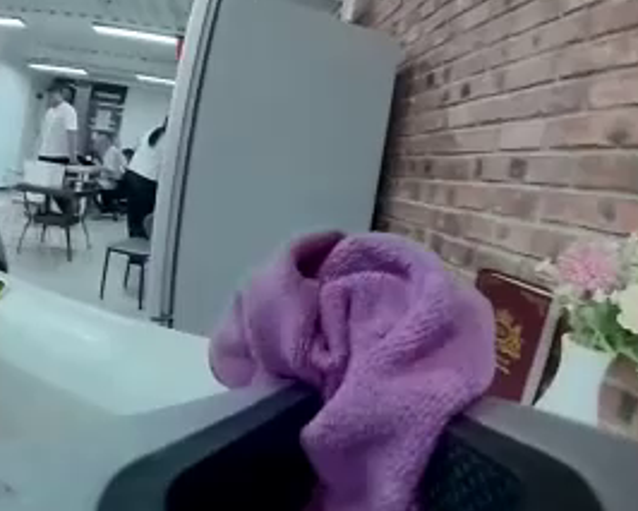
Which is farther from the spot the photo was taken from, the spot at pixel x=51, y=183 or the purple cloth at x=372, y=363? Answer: The spot at pixel x=51, y=183.
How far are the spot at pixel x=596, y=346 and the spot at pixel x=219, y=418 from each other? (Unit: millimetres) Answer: 377 mm.
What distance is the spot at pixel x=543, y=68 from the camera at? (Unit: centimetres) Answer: 48.9 cm.
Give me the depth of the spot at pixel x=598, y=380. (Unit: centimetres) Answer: 31.5 cm.
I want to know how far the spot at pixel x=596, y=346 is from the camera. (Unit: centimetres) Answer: 30.5 cm.
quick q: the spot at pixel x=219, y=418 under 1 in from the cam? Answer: Nope.
